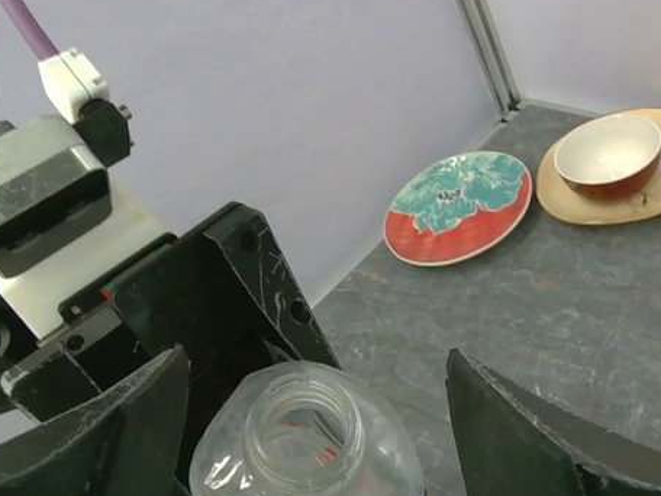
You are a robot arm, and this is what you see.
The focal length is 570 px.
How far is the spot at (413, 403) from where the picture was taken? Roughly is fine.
65 cm

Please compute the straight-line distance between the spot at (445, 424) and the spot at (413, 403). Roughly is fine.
5 cm

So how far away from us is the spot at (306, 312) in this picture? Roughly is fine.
22 cm

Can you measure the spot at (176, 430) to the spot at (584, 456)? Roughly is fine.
9 cm

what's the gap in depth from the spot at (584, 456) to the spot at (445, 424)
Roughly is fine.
54 cm

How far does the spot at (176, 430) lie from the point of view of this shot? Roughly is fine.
14 cm

